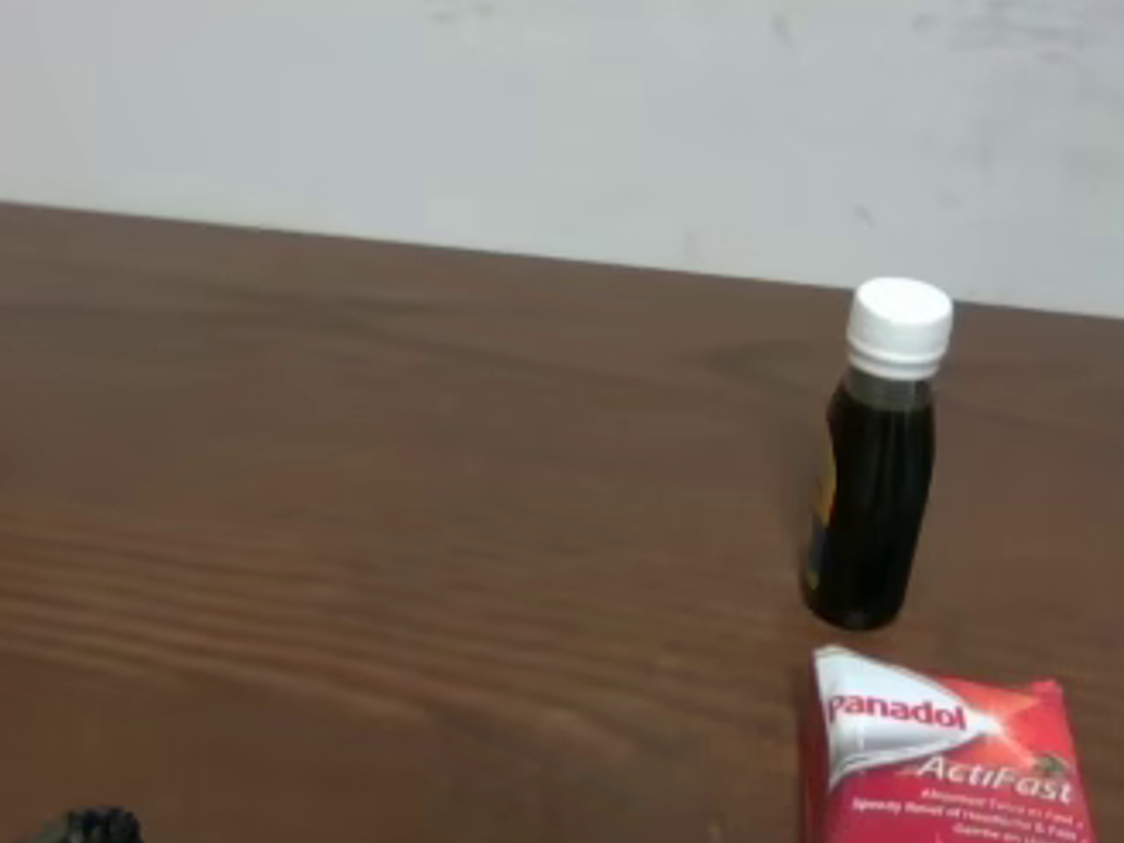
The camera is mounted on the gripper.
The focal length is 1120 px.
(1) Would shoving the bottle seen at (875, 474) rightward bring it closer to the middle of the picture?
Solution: no
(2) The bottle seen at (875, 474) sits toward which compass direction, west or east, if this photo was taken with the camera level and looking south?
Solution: west
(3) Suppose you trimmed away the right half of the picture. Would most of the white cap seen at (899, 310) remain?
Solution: no
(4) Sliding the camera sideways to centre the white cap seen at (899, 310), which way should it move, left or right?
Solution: right
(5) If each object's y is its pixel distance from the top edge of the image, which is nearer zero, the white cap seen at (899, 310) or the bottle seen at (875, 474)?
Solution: the white cap
